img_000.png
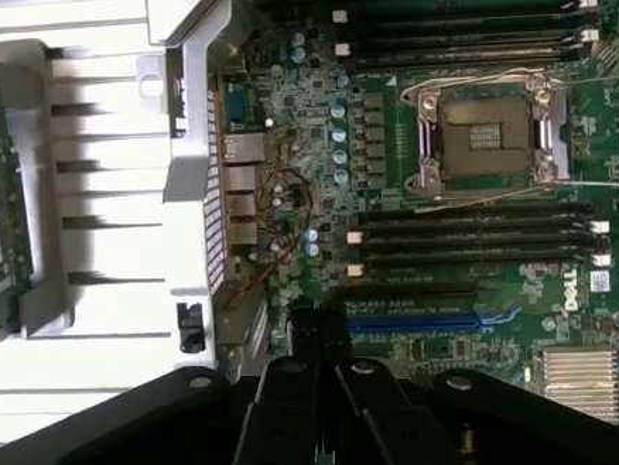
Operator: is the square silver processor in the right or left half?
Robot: right
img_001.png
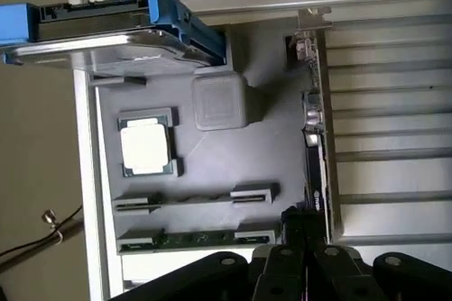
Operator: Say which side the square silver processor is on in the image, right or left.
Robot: left
